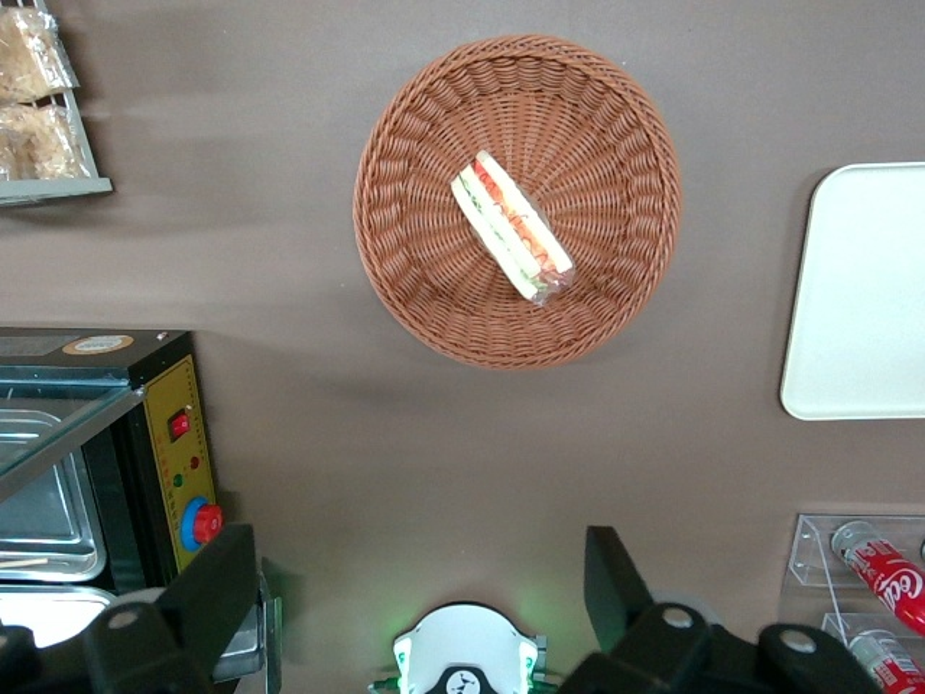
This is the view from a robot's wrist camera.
Expressed in the hand's own frame, the displacement to the sandwich is 5.5 centimeters to the right, 10.7 centimeters up and 32.6 centimeters forward.
Looking through the camera, the reddish-brown wicker basket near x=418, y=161 is about 53.2 centimeters away.
The side offset from the fingertips to the reddish-brown wicker basket works out to 3.1 centimeters to the left.
